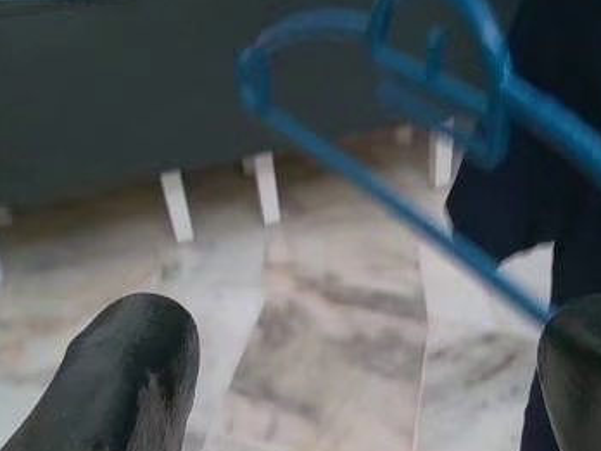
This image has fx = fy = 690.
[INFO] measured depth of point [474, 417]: 103.3 centimeters
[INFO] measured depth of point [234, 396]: 112.5 centimeters
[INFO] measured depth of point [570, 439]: 9.0 centimeters
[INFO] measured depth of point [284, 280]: 137.6 centimeters
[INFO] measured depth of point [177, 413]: 8.8 centimeters
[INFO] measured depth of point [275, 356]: 119.3 centimeters
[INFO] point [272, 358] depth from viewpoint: 119.4 centimeters
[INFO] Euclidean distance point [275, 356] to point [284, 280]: 21.7 centimeters
